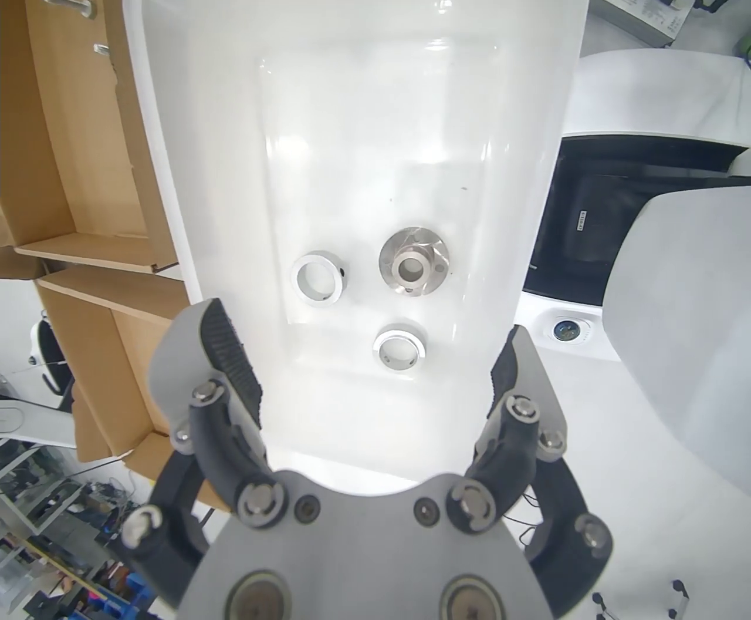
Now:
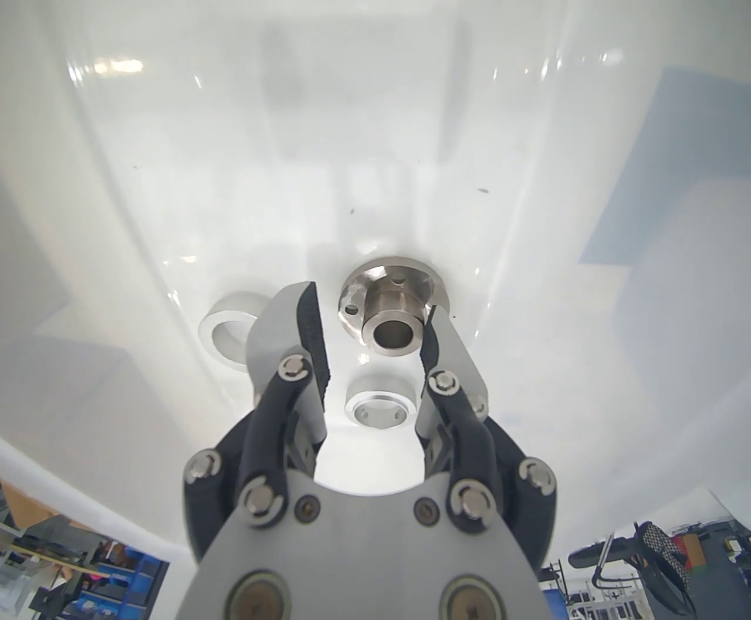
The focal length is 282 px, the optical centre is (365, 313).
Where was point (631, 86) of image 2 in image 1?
[542, 128]
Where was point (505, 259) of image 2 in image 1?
[483, 231]
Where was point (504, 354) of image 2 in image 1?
[492, 309]
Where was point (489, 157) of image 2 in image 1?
[467, 168]
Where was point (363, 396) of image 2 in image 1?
[386, 335]
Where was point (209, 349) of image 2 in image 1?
[293, 285]
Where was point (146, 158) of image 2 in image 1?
[290, 166]
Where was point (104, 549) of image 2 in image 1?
[108, 570]
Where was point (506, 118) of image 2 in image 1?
[474, 148]
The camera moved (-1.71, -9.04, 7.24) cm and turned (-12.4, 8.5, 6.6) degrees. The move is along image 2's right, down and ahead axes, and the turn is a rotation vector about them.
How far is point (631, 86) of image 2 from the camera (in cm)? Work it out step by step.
Match in image 1: (542, 128)
Lens distortion: too large to triangulate
Depth ≈ 8.4 cm
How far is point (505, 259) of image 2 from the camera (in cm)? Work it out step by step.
Match in image 1: (483, 231)
Lens distortion: small
Corrected for the turn = (483, 231) rotated by (12.4, -8.5, -6.6) degrees = (431, 154)
Shift in y = 154 - 259 = -105 px
Pixels from centre = 154 - 313 = -159 px
Depth = (focal length * move down - pixels from centre * move ahead) / shift = (282 * (-9.04) - (-159) * 7.24) / (-105) = (-2549.28 - (-1151.16)) / (-105) = -1398.12 / (-105) = 13.3 cm
